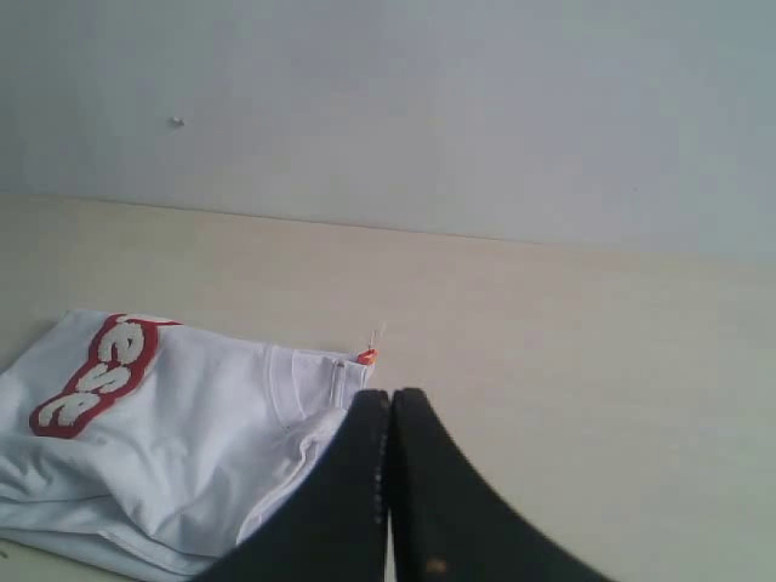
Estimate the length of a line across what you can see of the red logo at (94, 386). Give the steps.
True span ≈ 13.2 cm
Endpoints: (54, 437), (149, 317)
Span in the image = √((149 − 54)² + (437 − 317)²) = 153 px
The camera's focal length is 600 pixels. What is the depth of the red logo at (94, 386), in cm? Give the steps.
Depth = focal length × true span ÷ span in the image = 600 × 13.2 ÷ 153 = 51.8 cm
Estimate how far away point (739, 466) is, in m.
0.442
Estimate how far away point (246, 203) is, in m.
0.811
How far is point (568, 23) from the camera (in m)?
0.561
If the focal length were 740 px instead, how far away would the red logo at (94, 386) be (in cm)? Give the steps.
Depth = focal length × true span ÷ span in the image = 740 × 13.2 ÷ 153 = 63.8 cm
